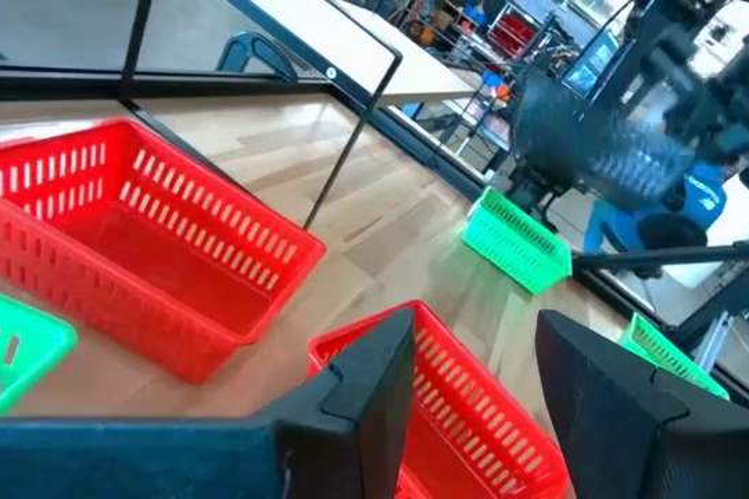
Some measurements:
Along the gripper's forward direction, how far do the fingertips have left to the red basket at (136, 241)? Tell me briefly.

The along-axis distance from the fingertips to the red basket at (136, 241) works out to 17.6cm.

Which way is the red basket at (136, 241) from the gripper, left or right? Tell me briefly.

Measured against the claw, the red basket at (136, 241) lies left.

